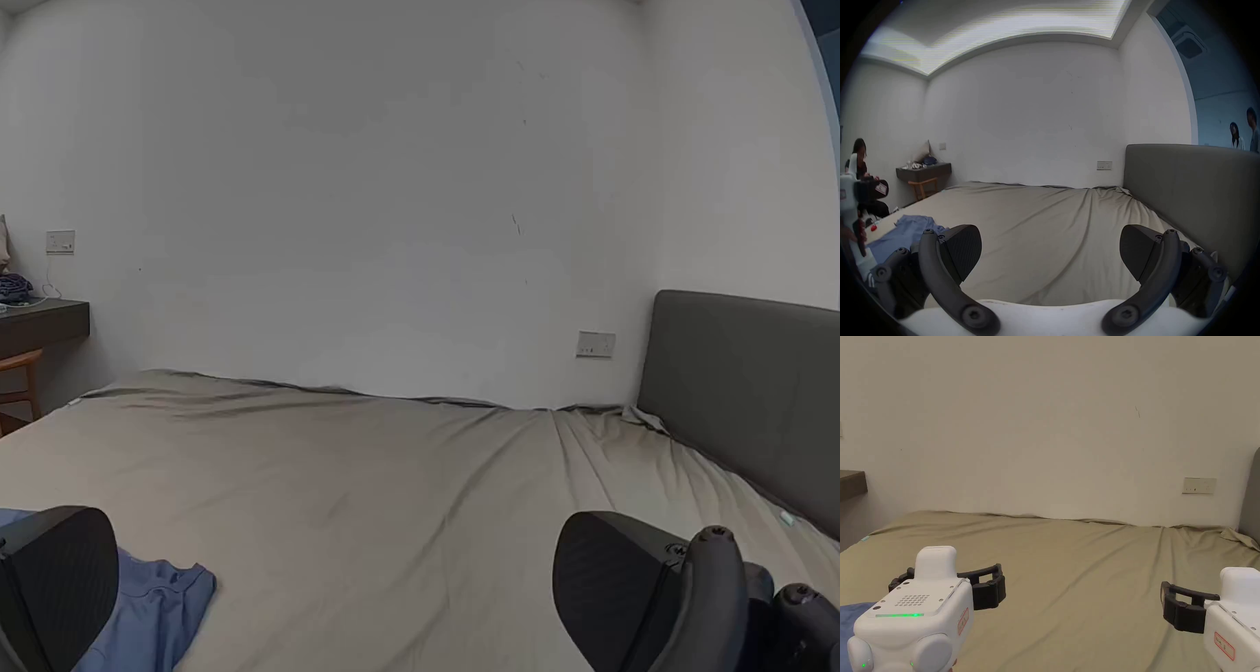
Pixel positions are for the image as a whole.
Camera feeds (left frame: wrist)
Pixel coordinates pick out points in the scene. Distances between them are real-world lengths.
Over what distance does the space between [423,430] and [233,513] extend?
24.52 inches

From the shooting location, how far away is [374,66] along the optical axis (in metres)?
1.171

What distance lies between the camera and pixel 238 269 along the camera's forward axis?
1234 mm

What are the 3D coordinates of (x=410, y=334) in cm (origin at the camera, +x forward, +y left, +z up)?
(135.1, 3.4, 0.7)

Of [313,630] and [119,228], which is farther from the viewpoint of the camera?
[119,228]

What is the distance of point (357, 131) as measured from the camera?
3.961 ft

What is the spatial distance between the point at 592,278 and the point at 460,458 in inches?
34.58

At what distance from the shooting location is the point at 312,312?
1295mm

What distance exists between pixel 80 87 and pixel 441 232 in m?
1.662

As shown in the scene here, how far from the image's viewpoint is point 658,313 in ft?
4.555

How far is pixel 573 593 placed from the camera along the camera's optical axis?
0.079 m

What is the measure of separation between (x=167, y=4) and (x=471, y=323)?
1.829m

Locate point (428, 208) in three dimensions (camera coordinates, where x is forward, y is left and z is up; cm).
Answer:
(128.6, -3.8, 43.1)

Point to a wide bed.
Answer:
[396,512]

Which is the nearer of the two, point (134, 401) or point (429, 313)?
point (134, 401)

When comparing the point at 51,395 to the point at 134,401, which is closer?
the point at 134,401

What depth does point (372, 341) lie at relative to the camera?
1.340 m

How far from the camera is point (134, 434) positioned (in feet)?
2.457
